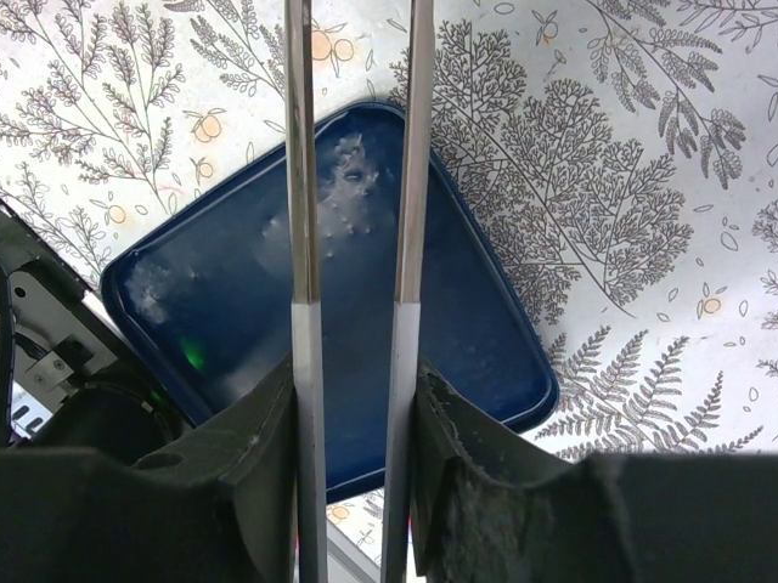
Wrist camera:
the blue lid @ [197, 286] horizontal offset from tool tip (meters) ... left by 0.083
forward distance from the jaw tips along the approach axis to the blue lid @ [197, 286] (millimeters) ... 97
